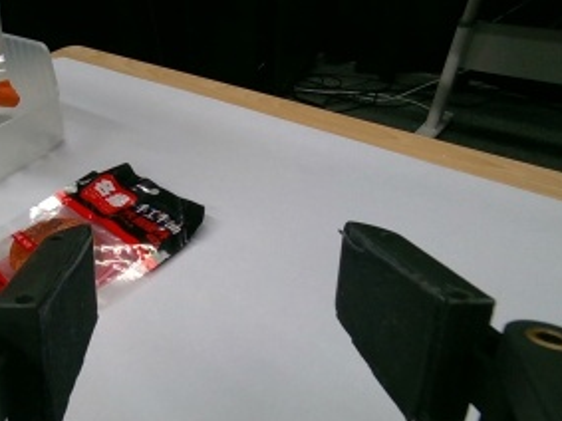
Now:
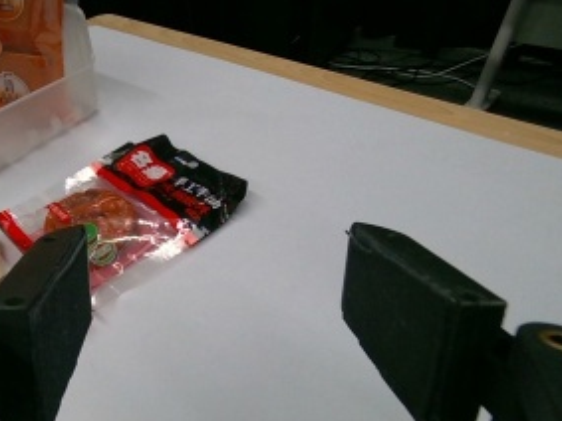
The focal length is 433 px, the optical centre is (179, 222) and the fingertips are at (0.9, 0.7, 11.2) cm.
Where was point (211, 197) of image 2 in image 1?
[171, 223]
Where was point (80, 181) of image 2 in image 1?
[45, 210]
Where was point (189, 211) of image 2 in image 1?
[150, 237]
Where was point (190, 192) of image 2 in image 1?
[151, 218]
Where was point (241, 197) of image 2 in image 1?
[199, 222]
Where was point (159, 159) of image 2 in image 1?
[122, 187]
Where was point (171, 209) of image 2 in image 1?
[133, 235]
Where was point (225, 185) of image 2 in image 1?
[184, 211]
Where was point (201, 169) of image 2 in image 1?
[162, 196]
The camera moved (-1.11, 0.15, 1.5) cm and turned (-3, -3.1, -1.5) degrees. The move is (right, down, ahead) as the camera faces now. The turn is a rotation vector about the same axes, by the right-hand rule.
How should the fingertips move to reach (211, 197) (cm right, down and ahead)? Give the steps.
Same point in image 1: (171, 223)
Lens distortion: small
Corrected for the turn = (171, 223) rotated by (3, 3.1, 1.5) degrees = (195, 200)
Disparity in x = 195 - 211 = -16 px
Pixels from centre = 195 - 179 = 16 px
Depth = (focal length · move right - pixels from centre · move ahead) / disparity = (433 · (-1.11) - 16 · 1.5) / (-16) = (-480.63 - 24) / (-16) = -504.63 / (-16) = 31.5 cm
Right of the camera = (x - centre x) · depth / focal length = (211 - 179) · 31.5 / 433 = 2.3 cm
Down from the camera = (y - centre y) · depth / focal length = (197 - 222) · 31.5 / 433 = -1.8 cm
Offset = (right, down, depth) - fingertips = (2.3, -1.8, 31.5) - (0.9, 0.7, 11.2) = (1.4, -2.5, 20.3) cm
Between the fingers? no
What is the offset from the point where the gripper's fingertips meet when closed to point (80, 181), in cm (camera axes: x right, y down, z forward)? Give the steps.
Same point in image 1: (45, 210)
Lens distortion: small
Corrected for the turn = (45, 210) rotated by (3, 3.1, 1.5) degrees = (71, 184)
Disparity in x = 71 - 80 = -9 px, too small to triangulate
Depth ≈ 32.8 cm
Right of the camera = (x - centre x) · depth / focal length = (80 - 179) · 32.8 / 433 = -7.5 cm
Down from the camera = (y - centre y) · depth / focal length = (181 - 222) · 32.8 / 433 = -3.1 cm
Offset = (right, down, depth) - fingertips = (-7.5, -3.1, 32.8) - (0.9, 0.7, 11.2) = (-8.4, -3.8, 21.6) cm
Between the fingers? no
